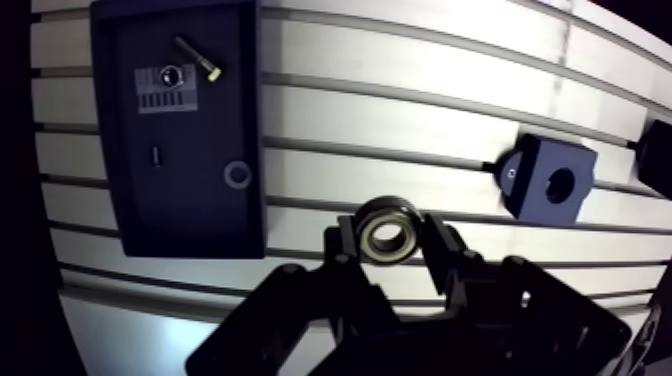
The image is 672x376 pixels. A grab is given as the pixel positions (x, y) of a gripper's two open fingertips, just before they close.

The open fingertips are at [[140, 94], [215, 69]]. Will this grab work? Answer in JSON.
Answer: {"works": false, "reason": "blocked"}

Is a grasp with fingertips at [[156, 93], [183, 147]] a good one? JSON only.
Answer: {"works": false, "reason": "misses"}

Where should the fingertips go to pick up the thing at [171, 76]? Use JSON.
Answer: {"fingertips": [[160, 53], [190, 98]]}

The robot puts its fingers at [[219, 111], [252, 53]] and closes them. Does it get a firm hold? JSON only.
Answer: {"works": false, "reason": "misses"}

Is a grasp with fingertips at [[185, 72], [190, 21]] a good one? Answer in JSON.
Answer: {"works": false, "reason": "blocked"}

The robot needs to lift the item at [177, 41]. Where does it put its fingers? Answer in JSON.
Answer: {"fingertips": [[164, 32], [232, 79]]}

